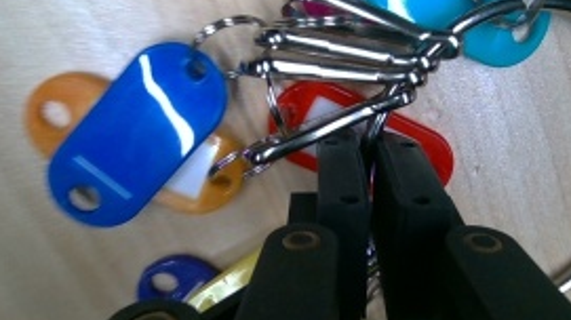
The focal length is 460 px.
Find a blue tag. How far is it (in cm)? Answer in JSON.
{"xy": [156, 114], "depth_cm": 9.8}
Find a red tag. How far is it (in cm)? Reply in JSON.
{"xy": [308, 100], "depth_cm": 9.0}
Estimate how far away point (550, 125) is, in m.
0.117
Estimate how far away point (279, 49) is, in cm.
9.8
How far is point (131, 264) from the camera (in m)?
0.114
